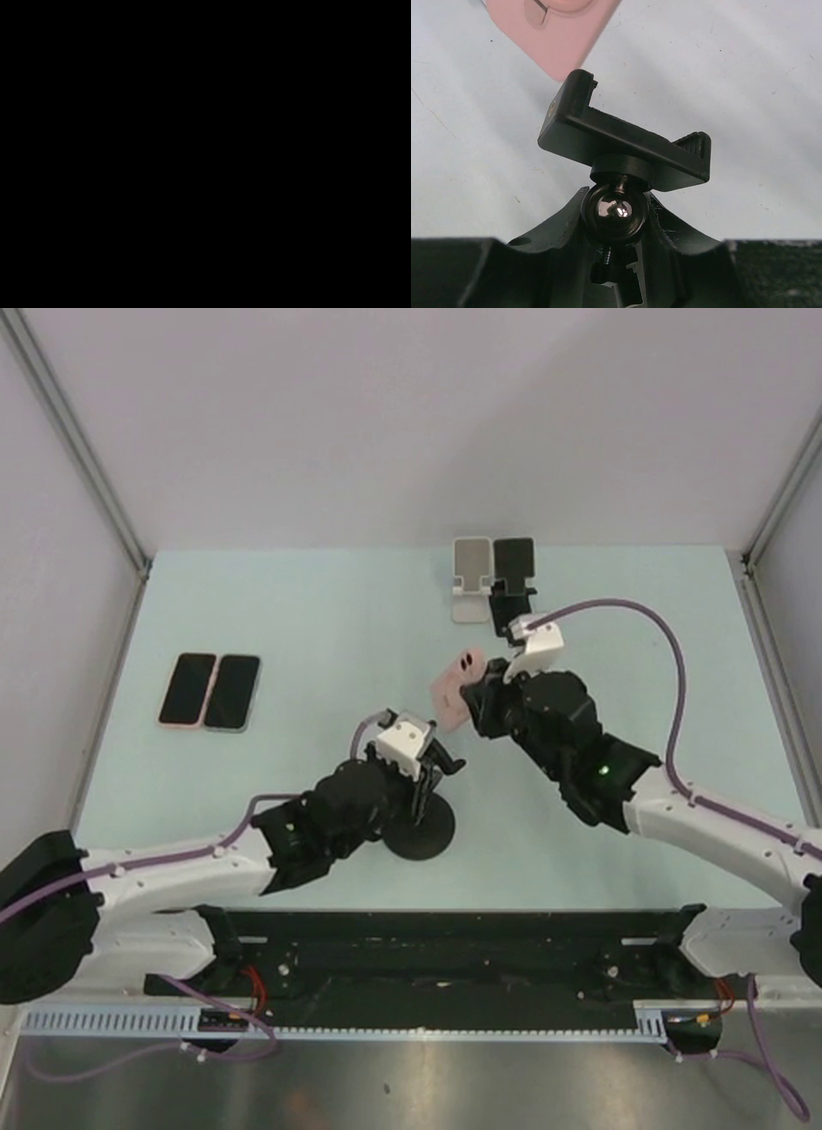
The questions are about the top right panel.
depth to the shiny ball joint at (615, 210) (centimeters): 10.1
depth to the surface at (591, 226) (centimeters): 9.9
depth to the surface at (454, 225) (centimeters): 26.3
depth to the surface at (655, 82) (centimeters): 34.8
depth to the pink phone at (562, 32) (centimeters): 14.6
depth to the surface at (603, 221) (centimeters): 10.0
